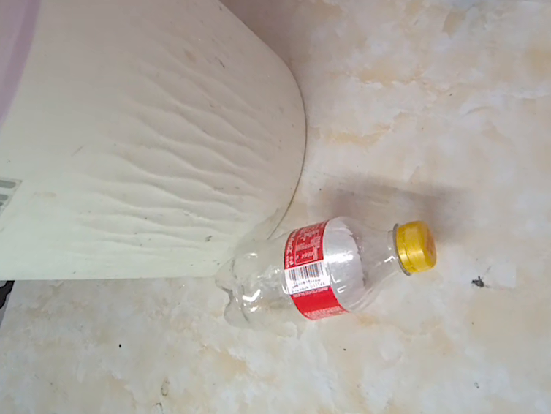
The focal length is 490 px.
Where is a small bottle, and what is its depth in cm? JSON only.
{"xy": [311, 275], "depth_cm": 32.4}
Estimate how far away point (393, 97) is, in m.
0.391
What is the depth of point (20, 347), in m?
0.574
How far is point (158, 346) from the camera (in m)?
0.462
